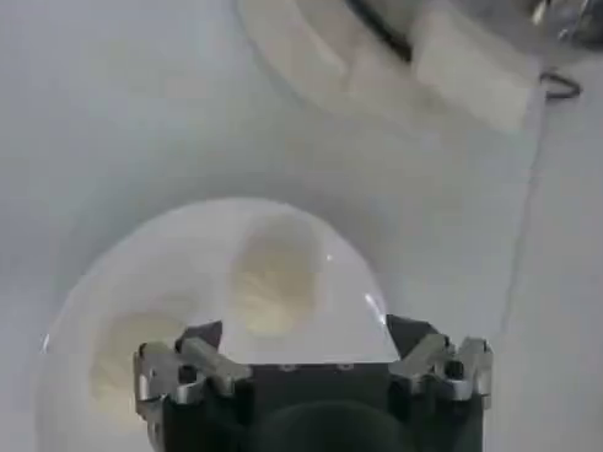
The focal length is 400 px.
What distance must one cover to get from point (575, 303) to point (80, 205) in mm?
525

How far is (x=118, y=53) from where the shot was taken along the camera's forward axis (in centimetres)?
33.0

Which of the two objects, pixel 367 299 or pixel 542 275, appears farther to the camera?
pixel 542 275

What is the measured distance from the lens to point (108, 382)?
323 millimetres

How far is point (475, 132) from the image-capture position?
0.497 metres

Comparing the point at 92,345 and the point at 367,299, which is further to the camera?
the point at 367,299

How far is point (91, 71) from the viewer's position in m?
0.321

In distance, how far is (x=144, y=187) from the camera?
338mm

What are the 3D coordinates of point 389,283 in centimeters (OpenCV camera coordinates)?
(9.7, 6.3, 44.6)

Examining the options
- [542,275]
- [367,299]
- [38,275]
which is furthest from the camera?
[542,275]

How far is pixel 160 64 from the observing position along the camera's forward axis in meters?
0.344

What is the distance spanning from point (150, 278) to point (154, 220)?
4.9 cm

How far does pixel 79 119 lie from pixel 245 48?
161 mm

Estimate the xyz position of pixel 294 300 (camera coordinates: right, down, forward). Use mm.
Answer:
(-7, 73, 392)

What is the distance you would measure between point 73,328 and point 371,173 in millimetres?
317

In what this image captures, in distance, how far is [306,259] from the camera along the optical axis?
15.49 inches

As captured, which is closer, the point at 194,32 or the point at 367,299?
the point at 194,32

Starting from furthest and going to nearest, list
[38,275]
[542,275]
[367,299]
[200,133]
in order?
[542,275], [367,299], [200,133], [38,275]

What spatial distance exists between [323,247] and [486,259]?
0.237 m

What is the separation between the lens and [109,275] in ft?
1.040

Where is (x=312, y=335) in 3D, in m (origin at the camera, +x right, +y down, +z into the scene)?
(0.011, 0.110, 0.401)

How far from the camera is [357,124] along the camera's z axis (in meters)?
0.426
